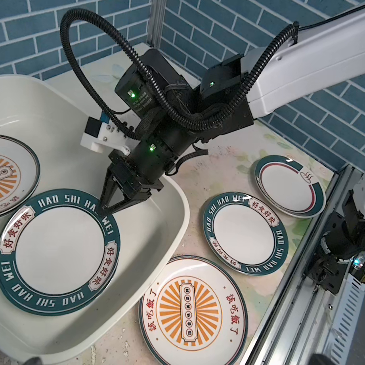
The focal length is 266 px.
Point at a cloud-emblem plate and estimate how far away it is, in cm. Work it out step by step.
Pixel: (290, 187)
Opposite edges: (254, 165), (324, 207)
Apparent size = √((324 − 254)² + (207 − 165)²) = 82 px
True size ≈ 18.3 cm
Distance = focal length × true size ÷ apparent size = 266 × 18.3 ÷ 82 = 59.4 cm
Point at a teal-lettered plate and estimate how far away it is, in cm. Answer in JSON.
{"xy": [56, 251], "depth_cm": 42.8}
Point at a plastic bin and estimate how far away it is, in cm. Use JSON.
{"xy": [160, 233], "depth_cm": 49.0}
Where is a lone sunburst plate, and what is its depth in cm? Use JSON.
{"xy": [193, 314], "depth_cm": 43.8}
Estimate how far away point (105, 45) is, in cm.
76.6
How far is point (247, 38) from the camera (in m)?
0.740
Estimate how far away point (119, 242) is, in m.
0.441
